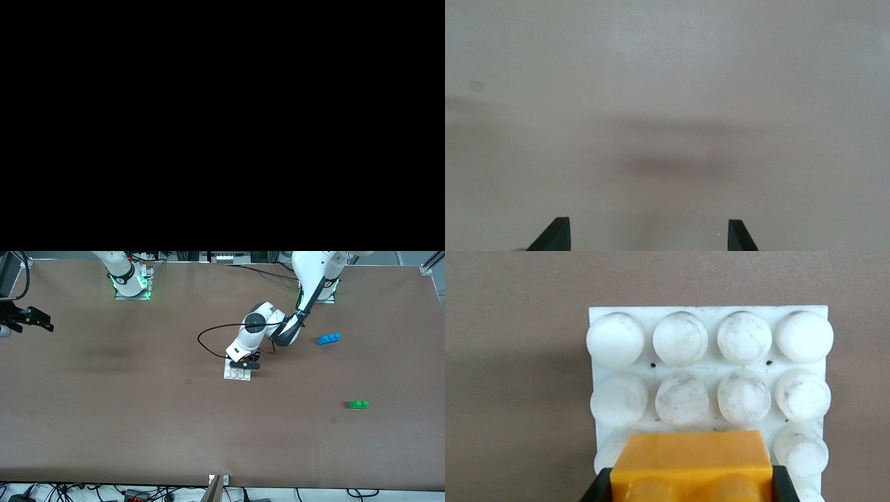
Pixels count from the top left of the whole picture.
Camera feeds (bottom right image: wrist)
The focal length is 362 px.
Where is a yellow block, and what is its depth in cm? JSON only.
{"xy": [695, 496], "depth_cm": 13.9}
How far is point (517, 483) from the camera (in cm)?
20.0
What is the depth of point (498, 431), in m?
0.195
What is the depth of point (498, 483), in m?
0.199
